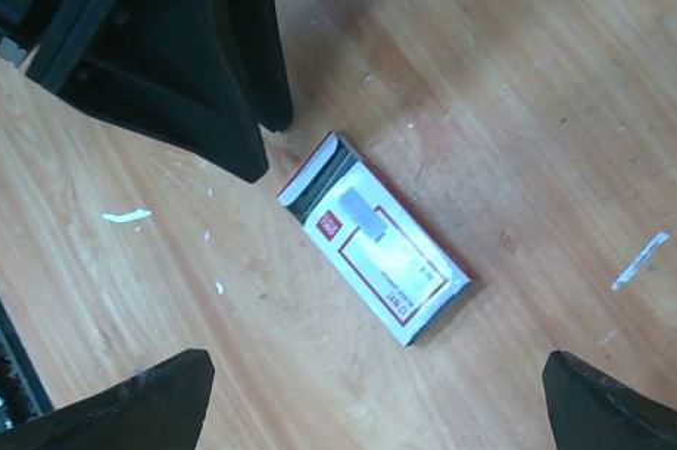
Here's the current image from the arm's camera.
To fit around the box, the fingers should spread 3.7cm.
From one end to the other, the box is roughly 8.4cm.
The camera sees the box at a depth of 23.1cm.
